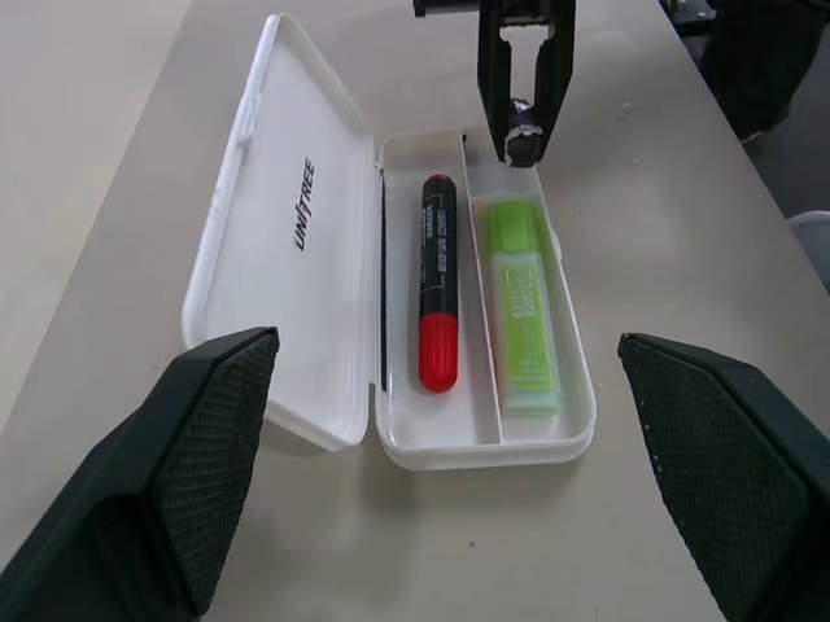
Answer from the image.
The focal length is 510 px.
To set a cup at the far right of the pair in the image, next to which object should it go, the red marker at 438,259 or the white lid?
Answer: the red marker
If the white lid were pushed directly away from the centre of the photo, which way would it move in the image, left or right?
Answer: left
